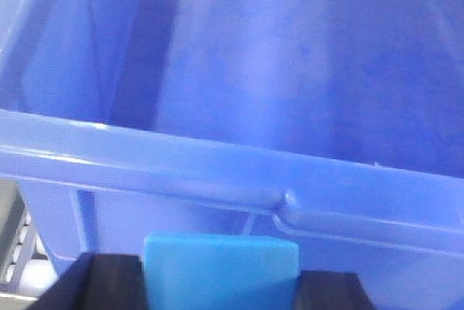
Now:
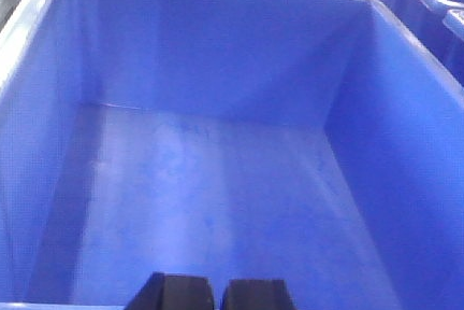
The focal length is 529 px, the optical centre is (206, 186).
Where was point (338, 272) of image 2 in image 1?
[443, 122]
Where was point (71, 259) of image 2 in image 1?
[155, 78]
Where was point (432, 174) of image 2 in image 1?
out of view
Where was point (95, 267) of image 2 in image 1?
[179, 88]
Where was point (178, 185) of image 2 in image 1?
[274, 4]
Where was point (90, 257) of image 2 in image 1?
[175, 78]
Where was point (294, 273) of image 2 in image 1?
[393, 118]
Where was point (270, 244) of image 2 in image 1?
[369, 83]
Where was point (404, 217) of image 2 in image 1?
out of view
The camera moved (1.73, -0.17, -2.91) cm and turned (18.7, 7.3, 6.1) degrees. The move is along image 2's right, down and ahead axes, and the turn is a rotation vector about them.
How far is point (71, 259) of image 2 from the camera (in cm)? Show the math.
Match in image 1: (155, 78)
Lens distortion: small
Without the rotation = (155, 78) rotated by (-18.7, -7.3, -6.1) degrees = (84, 262)
Disparity in x = 84 − 71 = 13 px
Pixels from centre = 84 − 206 = -122 px
Depth = (focal length × move right − pixels from centre × move ahead) / disparity = (529 × 1.73 − (-122) × (-2.91)) / 13 = (915.17 − 355.02) / 13 = 560.15 / 13 = 43.1 cm
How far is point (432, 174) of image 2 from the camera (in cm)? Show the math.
Match in image 1: out of view, so can't triangulate
Depth ≈ 43.3 cm
